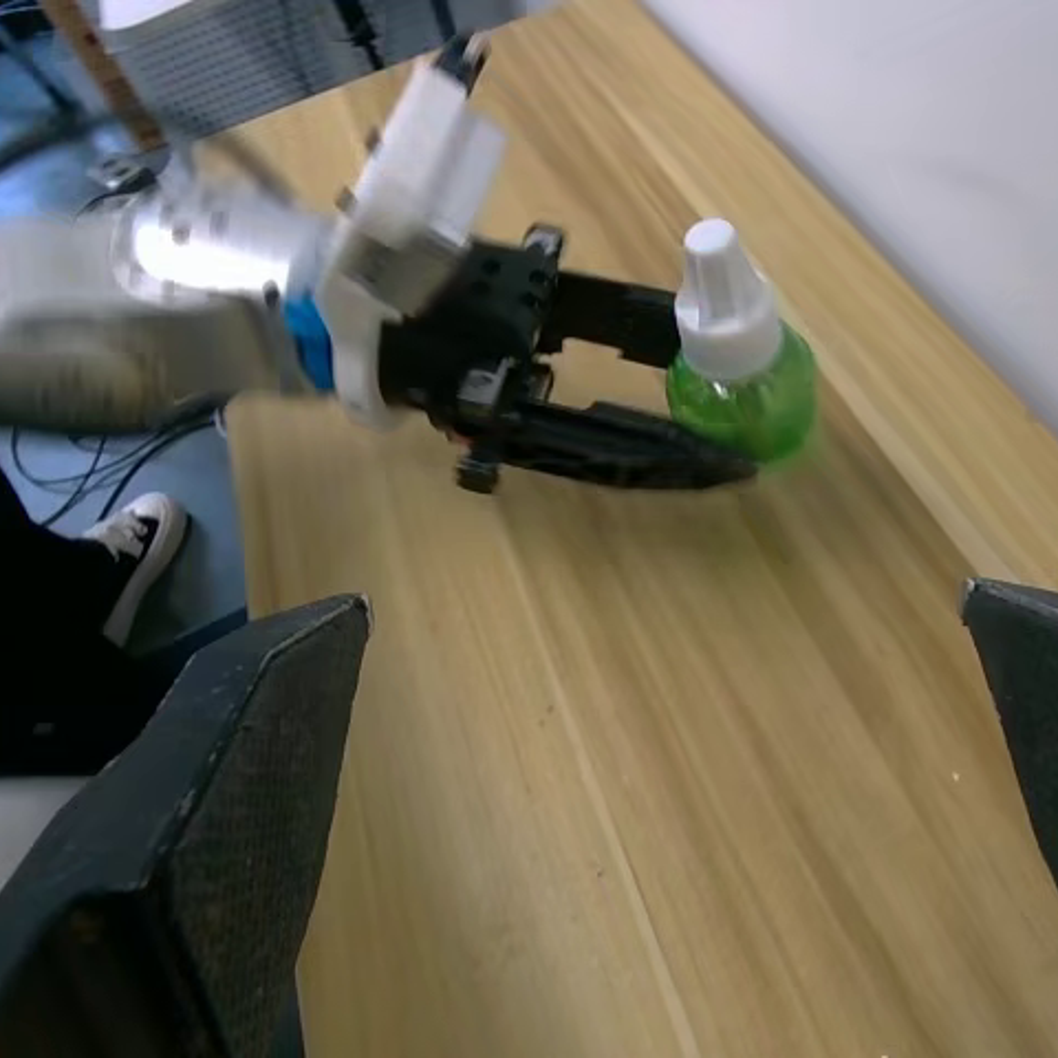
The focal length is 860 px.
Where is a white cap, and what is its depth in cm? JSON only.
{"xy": [726, 307], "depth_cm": 25.1}
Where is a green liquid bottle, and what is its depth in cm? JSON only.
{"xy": [741, 380], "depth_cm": 26.8}
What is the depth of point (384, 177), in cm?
19.7
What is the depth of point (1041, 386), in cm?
31.4
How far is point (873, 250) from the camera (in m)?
0.37
